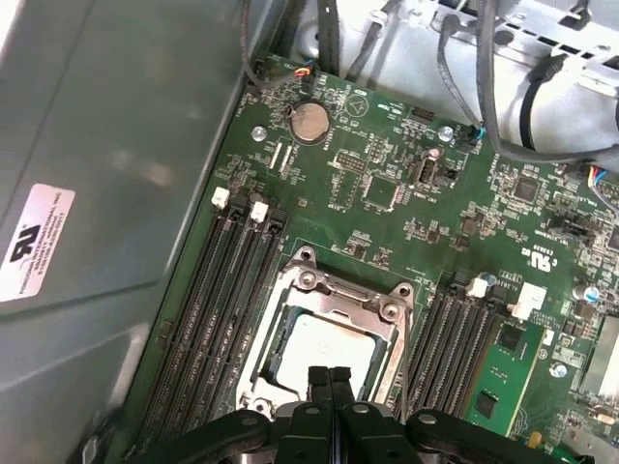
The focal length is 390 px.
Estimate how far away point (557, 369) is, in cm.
20.3
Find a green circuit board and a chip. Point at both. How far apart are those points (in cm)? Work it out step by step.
Green circuit board: at (381, 227), depth: about 20.6 cm
Chip: at (525, 190), depth: about 20.7 cm
Offset in the image plane: about 8.1 cm
Depth offset = 20.7 - 20.6 = 0.1 cm
Straight-line distance = sqrt(offset in the image plane^2 + depth offset^2) = sqrt(8.1^2 + 0.1^2) = 8.1 cm
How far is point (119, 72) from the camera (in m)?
0.103
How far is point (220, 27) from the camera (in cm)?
15.6
